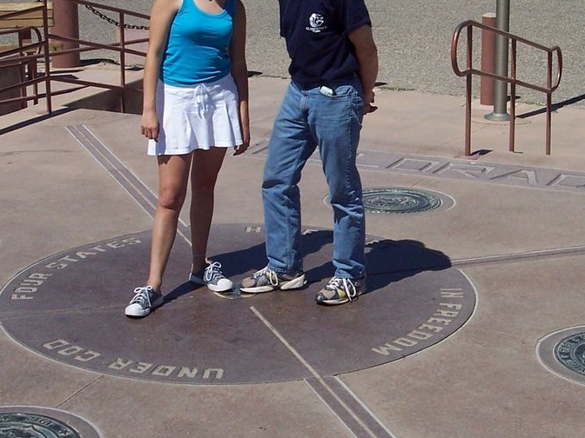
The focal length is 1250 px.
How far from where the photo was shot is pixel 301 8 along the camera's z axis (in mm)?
5863

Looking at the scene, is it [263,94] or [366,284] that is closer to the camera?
[366,284]

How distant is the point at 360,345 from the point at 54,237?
238 centimetres

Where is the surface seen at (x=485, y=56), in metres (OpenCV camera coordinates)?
(1.79, -1.51, 11.50)

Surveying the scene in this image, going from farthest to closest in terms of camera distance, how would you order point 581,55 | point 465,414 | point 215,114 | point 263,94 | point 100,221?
point 581,55 > point 263,94 > point 100,221 > point 215,114 > point 465,414

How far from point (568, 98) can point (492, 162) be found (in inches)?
137

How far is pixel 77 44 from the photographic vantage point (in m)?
12.9

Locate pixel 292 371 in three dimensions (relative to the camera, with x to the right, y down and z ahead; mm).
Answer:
(-1, 668, 5514)

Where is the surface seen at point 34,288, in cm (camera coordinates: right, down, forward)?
(-134, 36, 656)

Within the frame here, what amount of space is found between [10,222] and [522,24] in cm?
1106

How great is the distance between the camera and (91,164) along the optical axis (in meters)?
9.07

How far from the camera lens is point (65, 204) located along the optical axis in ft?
26.5

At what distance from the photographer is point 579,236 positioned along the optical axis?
7.39 meters

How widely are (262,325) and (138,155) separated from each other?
11.6 feet

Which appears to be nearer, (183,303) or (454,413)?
(454,413)

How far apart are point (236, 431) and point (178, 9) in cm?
208

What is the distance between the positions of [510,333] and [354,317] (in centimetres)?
76

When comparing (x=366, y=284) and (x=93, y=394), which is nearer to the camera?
(x=93, y=394)

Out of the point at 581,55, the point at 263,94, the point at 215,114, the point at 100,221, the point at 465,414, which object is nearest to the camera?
the point at 465,414

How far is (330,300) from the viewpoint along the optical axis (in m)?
6.25

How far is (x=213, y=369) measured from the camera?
18.1 ft

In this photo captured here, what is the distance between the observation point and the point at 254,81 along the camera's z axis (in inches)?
513

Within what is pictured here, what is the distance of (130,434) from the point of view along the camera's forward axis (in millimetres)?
4938
